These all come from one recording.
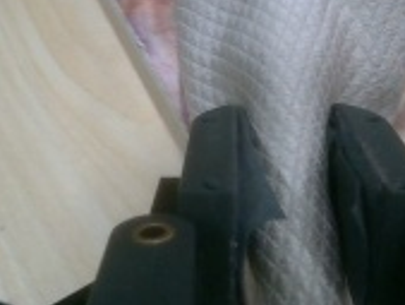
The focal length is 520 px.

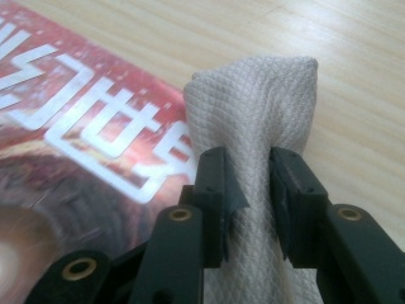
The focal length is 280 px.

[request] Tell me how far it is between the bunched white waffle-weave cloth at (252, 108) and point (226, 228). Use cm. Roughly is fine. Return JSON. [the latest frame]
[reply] {"estimate_cm": 4}
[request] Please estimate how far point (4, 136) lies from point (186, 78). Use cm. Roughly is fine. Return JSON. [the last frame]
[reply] {"estimate_cm": 9}
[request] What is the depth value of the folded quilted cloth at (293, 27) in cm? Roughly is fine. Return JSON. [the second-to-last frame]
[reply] {"estimate_cm": 9}
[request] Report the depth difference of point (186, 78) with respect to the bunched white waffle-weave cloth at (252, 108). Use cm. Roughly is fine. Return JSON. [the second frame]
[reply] {"estimate_cm": 6}
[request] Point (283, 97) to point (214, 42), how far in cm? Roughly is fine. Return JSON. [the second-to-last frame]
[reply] {"estimate_cm": 2}
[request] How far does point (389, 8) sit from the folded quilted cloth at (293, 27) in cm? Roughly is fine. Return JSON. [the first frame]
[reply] {"estimate_cm": 2}
